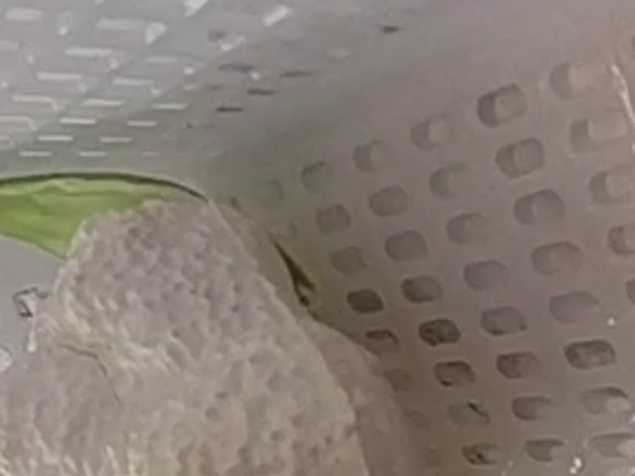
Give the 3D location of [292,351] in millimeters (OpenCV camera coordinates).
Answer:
(-3, 14, 101)

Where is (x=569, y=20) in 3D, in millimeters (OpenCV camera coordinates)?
(42, -35, 126)

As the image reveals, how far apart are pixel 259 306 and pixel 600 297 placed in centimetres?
6.8

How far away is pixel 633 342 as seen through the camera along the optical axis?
0.456ft

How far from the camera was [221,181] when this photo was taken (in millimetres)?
196

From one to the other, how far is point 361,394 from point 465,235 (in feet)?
0.214

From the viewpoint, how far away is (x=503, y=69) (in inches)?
5.44

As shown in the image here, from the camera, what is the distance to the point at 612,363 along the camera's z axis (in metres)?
0.143

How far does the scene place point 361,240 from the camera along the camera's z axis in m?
0.174

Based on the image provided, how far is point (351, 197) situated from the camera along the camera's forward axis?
0.172m

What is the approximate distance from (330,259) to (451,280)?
0.031 m

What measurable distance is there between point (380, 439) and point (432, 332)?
0.249 ft

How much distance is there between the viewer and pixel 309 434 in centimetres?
9.5

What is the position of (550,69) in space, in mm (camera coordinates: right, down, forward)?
(40, -28, 133)

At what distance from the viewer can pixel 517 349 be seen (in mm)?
157

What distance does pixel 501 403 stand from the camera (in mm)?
164
